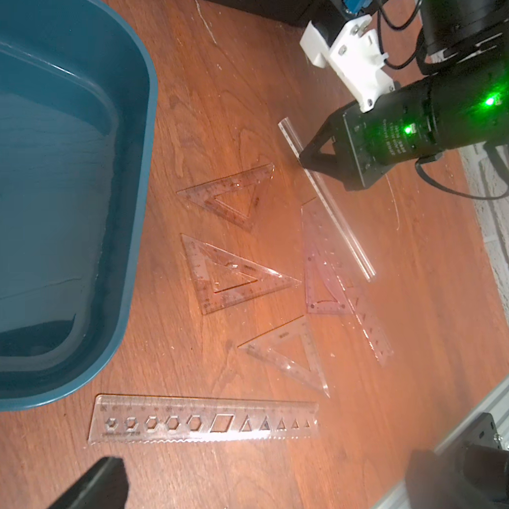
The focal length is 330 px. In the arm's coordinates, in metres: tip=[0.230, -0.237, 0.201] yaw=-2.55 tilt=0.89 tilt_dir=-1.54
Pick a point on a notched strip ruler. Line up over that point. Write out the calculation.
Notched strip ruler: at (314, 213)
Spot straight below the gripper: (133, 401)
Gap right in the picture ≈ 0.181 m
Gap up in the picture ≈ 0.183 m
Picture right, in the arm's axes = (cos(yaw), sin(yaw)) = (cos(-2.55), sin(-2.55)) = (-0.830, -0.558)
Picture up, in the arm's axes = (-sin(yaw), cos(yaw)) = (0.558, -0.830)
Move = gap right · picture right + gap up · picture up = 0.181 · (-0.830, -0.558) + 0.183 · (0.558, -0.830) = (-0.048, -0.253) m
New position = tip + move = (0.230, -0.237) + (-0.048, -0.253) = (0.182, -0.490) m
Distance to move = √((-0.048)² + (-0.253)²) = 0.258 m
Lined up already (within 0.02 m)? 0.258 ≥ 0.02, so no
